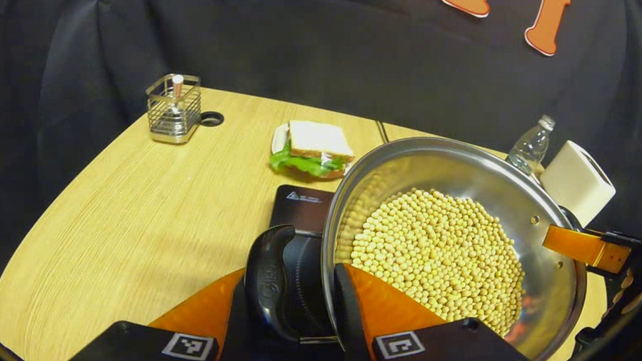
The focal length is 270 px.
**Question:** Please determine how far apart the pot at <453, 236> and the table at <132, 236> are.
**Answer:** Around 35.8 cm

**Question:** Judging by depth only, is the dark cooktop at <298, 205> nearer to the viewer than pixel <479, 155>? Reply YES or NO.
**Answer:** NO

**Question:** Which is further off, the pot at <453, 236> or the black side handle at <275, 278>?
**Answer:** The pot

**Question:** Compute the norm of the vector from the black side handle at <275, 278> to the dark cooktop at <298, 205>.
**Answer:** Around 19.6 cm

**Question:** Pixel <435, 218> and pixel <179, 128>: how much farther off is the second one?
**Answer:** Around 15.7 cm

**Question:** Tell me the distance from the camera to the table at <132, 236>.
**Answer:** Around 26.4 cm

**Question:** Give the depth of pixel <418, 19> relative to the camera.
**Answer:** Around 49.3 cm

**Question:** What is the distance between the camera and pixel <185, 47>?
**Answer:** Around 56.4 cm

